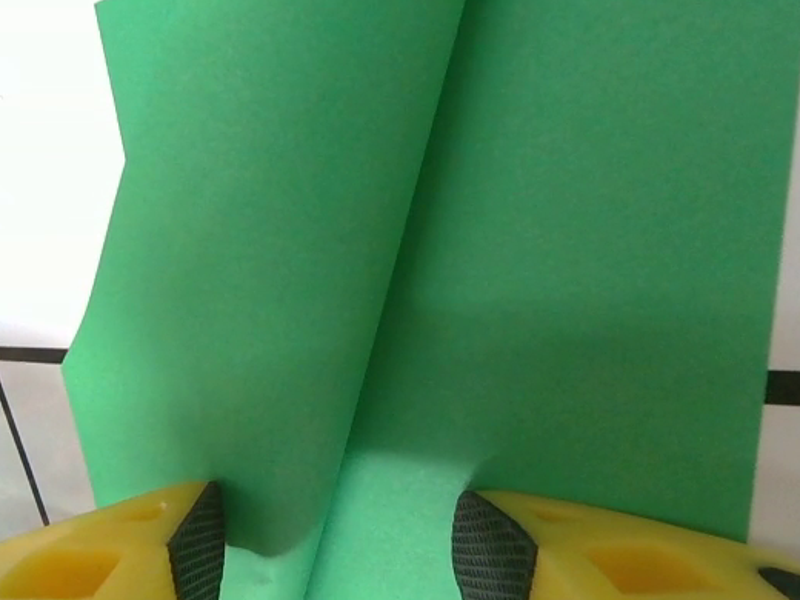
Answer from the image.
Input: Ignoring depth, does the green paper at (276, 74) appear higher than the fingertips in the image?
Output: Yes.
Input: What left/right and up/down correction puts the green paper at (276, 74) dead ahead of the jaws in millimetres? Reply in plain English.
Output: 10 millimetres to the left and 62 millimetres up.
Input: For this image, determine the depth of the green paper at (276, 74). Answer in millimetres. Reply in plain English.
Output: Looks like 73 millimetres.
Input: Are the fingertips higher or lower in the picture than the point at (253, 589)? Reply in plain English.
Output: In the picture, the fingertips appear higher than the point at (253, 589).
